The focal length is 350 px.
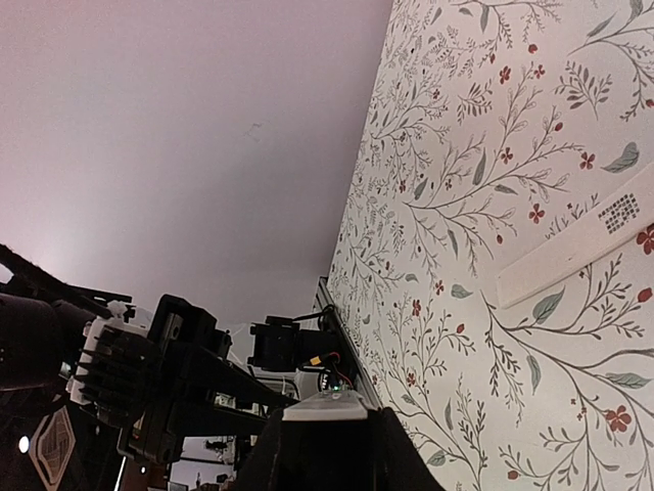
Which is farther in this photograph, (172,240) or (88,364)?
(172,240)

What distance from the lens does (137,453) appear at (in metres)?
0.146

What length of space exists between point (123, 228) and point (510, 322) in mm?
714

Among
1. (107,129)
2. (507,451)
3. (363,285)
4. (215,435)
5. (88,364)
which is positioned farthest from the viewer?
(107,129)

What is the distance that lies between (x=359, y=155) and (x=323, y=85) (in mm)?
164

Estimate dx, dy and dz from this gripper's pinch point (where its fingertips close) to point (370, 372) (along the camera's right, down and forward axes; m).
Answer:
(0.054, 0.118, 0.349)

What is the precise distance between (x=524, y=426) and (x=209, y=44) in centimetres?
74.0

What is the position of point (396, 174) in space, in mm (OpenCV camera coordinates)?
(93, -95, 466)

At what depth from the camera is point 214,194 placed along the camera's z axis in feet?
2.209

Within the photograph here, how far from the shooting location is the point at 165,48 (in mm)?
563

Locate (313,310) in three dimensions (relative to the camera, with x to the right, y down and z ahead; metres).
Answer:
(-0.036, 0.151, 0.788)

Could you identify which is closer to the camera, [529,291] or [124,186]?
[529,291]

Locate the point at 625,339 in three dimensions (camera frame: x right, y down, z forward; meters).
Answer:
(0.157, 0.050, 0.133)

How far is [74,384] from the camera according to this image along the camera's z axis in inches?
3.64

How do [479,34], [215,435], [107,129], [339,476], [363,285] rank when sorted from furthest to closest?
[107,129] → [363,285] → [479,34] → [215,435] → [339,476]

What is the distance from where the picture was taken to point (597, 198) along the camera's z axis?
6.51 inches

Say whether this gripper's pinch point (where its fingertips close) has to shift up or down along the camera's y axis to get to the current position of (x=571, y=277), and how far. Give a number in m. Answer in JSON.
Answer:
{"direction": "up", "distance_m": 0.032}

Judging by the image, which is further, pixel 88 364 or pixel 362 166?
pixel 362 166

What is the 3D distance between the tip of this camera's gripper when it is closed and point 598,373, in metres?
0.159

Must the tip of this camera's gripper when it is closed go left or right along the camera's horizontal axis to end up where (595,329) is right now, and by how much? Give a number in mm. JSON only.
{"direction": "right", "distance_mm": 150}

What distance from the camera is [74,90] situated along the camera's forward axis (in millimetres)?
540

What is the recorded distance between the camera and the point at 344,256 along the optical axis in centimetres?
63.4

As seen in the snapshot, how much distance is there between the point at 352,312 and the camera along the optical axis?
21.67 inches

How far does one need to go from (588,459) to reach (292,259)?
66.0 centimetres

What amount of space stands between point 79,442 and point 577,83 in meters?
5.604

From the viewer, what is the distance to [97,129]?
0.579 metres

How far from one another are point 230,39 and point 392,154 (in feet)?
1.331
